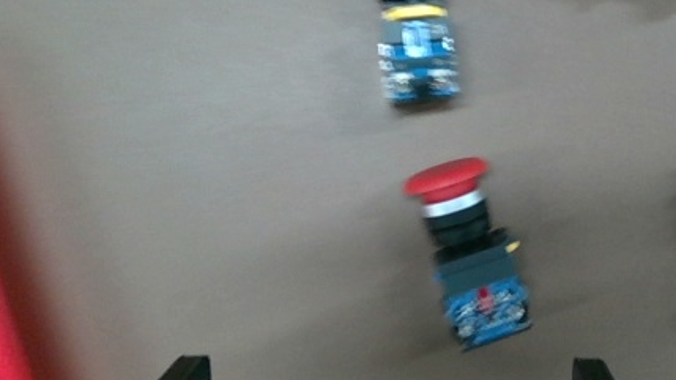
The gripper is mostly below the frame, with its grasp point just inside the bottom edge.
> How far should I advance the hand so its fingertips are level with the red-capped button located at <449, 180>, in cm? Round it.
approx. 10 cm
> how do i move the hand so it points straight at the red-capped button located at <449, 180>, left/right and up/down
Measure in cm. Round it.
right by 2 cm, then up by 4 cm
